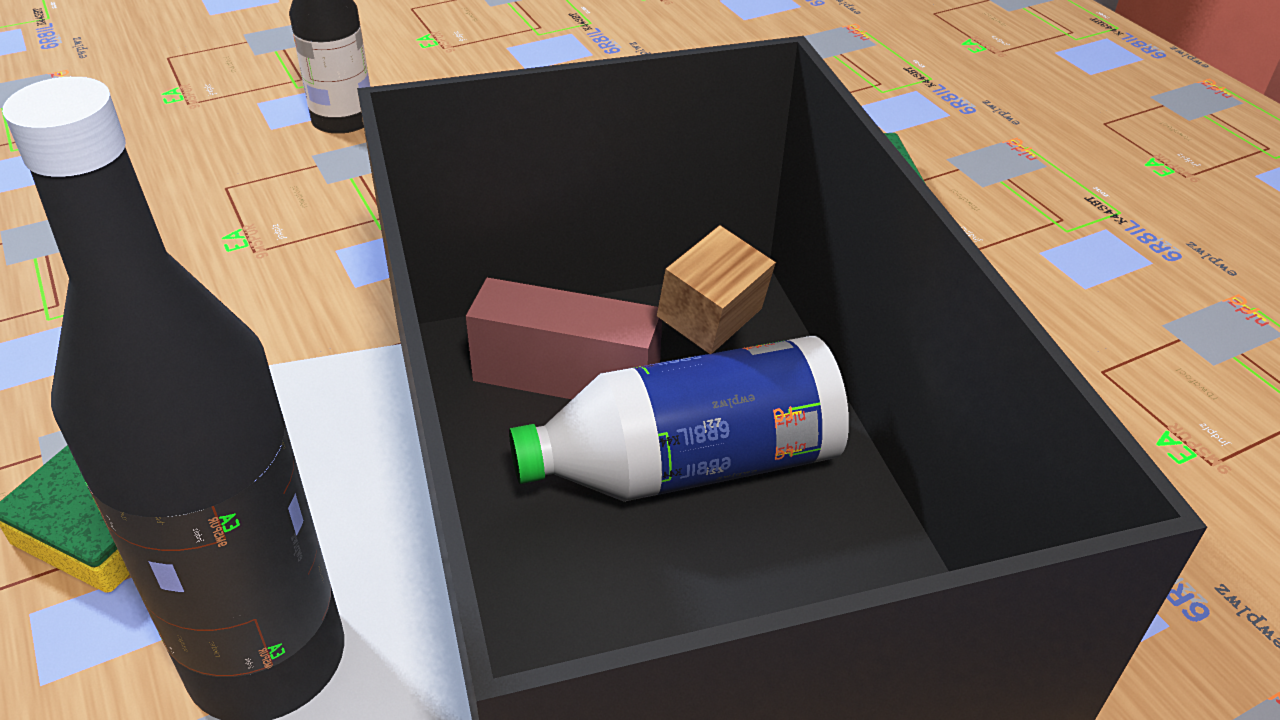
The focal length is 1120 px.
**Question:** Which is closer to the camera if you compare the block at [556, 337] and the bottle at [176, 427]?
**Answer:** The bottle

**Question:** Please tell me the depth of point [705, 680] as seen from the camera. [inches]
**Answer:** 14.5in

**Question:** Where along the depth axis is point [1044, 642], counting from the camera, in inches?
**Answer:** 16.5in

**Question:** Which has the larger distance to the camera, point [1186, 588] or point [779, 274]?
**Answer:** Point [779, 274]

